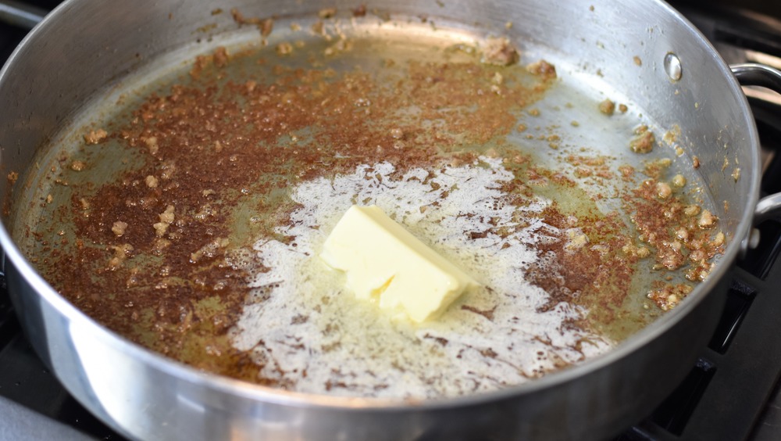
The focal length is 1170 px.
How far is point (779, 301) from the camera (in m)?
0.47
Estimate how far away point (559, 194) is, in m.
0.50
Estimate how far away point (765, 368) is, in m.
0.44
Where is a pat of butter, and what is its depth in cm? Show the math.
Position in the image: (392, 264)
Edges: (331, 231), (451, 300)
Size in the image = sqrt((451 - 331)^2 + (300 - 231)^2) = 138 px
Actual size ≈ 5.2 cm
Depth = focal length * actual size / size in the image = 1170 * 5.2 / 138 = 44.1 cm
